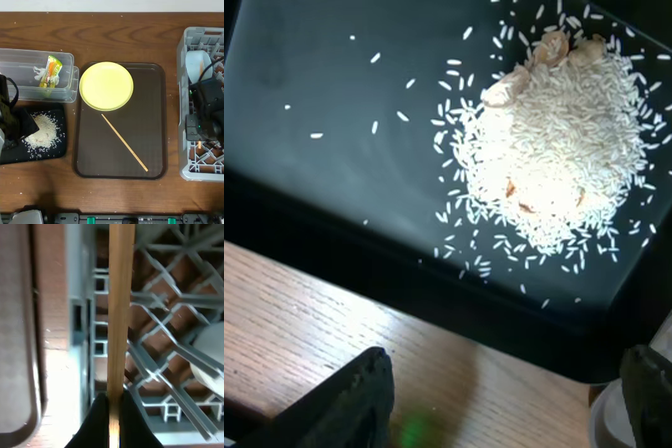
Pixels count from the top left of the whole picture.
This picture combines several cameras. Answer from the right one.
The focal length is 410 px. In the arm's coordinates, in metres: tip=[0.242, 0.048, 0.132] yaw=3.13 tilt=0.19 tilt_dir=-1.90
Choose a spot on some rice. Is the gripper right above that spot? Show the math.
Rice: at (551, 137)
Where the gripper would land: (488, 216)
Offset right in the image ≈ 0.032 m
Offset up in the image ≈ 0.045 m
Image right, in the arm's axes = (cos(yaw), sin(yaw)) = (cos(3.13), sin(3.13)) = (-1.000, 0.012)
Image up, in the arm's axes = (-sin(yaw), cos(yaw)) = (-0.012, -1.000)
Move = offset right × image right + offset up × image up = 0.032 × (-1.000, 0.012) + 0.045 × (-0.012, -1.000) = (-0.033, -0.045) m
New position = tip + move = (0.242, 0.048) + (-0.033, -0.045) = (0.209, 0.003) m
Distance to move = √((-0.033)² + (-0.045)²) = 0.056 m
Lined up (within 0.02 m)? 0.056 ≥ 0.02, so no
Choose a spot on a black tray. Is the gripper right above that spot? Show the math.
Black tray: at (252, 148)
Where the gripper would land: (488, 216)
Offset right in the image ≈ -0.126 m
Offset up in the image ≈ 0.039 m
Image right, in the arm's axes = (cos(yaw), sin(yaw)) = (cos(3.13), sin(3.13)) = (-1.000, 0.012)
Image up, in the arm's axes = (-sin(yaw), cos(yaw)) = (-0.012, -1.000)
Move = offset right × image right + offset up × image up = -0.126 × (-1.000, 0.012) + 0.039 × (-0.012, -1.000) = (0.126, -0.041) m
New position = tip + move = (0.242, 0.048) + (0.126, -0.041) = (0.368, 0.007) m
Distance to move = √(0.126² + (-0.041)²) = 0.133 m
Lined up (within 0.02 m)? 0.133 ≥ 0.02, so no
